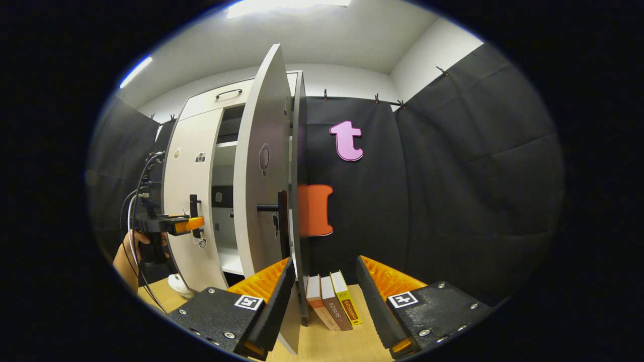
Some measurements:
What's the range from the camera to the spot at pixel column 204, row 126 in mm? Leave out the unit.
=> 304
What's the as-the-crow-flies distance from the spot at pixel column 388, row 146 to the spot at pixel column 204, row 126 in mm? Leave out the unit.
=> 742
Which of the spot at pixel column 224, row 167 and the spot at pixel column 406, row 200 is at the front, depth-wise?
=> spot at pixel column 224, row 167
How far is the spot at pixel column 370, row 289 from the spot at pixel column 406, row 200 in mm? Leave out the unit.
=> 695
